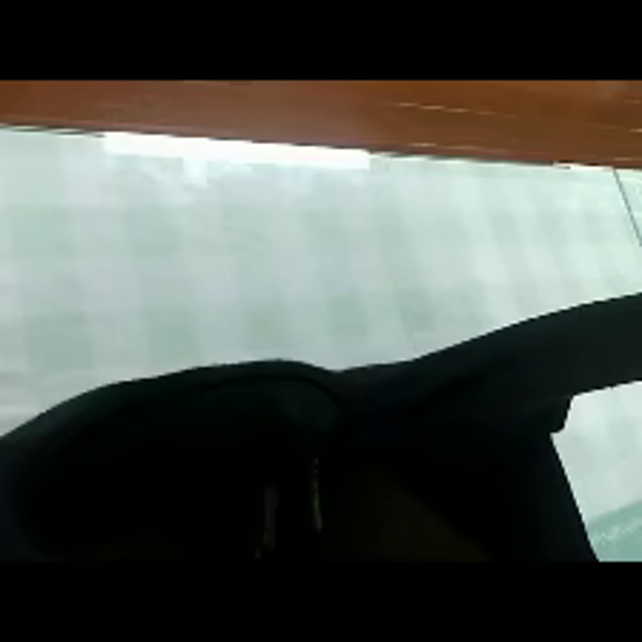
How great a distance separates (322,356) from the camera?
1.787 ft

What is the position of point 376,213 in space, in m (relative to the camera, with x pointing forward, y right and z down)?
(0.625, 0.070, -0.108)

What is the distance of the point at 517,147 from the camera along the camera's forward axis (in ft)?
2.516

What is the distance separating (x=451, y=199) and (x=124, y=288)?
353 mm

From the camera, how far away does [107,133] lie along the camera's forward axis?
513 mm

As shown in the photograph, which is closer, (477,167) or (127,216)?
(127,216)

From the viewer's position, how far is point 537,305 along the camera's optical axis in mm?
695

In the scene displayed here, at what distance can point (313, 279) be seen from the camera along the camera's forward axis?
56.5 centimetres

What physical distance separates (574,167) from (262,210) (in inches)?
17.37

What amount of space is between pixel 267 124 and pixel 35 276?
24.8 centimetres

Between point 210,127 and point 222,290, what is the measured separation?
143 millimetres

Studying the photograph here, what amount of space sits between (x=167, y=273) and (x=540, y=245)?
42.1 cm

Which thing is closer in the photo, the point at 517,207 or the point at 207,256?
the point at 207,256

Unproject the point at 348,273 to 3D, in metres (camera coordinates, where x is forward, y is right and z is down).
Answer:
(0.586, 0.042, -0.050)

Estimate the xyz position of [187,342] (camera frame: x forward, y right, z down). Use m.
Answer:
(0.491, -0.079, 0.007)

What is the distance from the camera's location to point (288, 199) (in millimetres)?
579

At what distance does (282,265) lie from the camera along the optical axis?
55.4 cm

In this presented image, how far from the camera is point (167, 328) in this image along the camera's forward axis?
0.487 meters

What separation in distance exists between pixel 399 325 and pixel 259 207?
0.157 meters

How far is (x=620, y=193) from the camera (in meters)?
0.839
